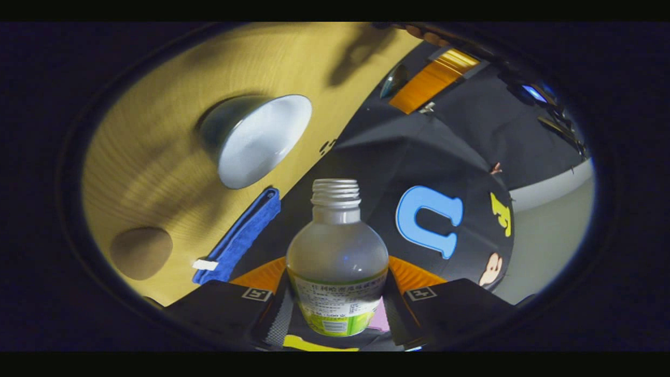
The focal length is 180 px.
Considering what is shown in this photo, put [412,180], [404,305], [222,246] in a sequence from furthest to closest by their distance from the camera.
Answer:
[412,180], [222,246], [404,305]

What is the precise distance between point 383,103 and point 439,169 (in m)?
0.362

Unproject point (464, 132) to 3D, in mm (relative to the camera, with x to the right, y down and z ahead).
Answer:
(506, -252, 497)

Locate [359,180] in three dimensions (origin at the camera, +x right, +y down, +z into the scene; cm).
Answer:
(8.2, -3.2, 56.7)

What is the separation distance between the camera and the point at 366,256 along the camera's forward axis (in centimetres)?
8.1

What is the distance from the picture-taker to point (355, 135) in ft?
1.929

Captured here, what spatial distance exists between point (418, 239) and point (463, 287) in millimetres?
501

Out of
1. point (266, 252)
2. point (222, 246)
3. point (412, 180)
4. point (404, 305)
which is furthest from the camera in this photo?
point (412, 180)

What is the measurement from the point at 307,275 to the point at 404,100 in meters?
0.169

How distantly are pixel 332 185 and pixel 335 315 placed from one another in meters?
0.094

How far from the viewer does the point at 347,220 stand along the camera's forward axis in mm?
90

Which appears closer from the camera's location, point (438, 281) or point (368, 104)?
point (438, 281)

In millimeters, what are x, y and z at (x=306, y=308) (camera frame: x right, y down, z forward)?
(-20, 93, 88)

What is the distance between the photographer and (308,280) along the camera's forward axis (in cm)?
7.8

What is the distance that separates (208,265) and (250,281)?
0.684 ft

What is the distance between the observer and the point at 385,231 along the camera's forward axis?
52.1 cm

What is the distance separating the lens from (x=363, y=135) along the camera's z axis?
0.583 metres

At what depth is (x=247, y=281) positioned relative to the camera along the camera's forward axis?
8.2 centimetres

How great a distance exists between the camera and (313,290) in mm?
78

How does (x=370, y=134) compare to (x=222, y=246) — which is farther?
(x=370, y=134)

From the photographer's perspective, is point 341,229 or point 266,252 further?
point 266,252

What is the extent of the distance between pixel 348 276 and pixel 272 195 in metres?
0.268

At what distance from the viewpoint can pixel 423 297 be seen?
6.0 centimetres
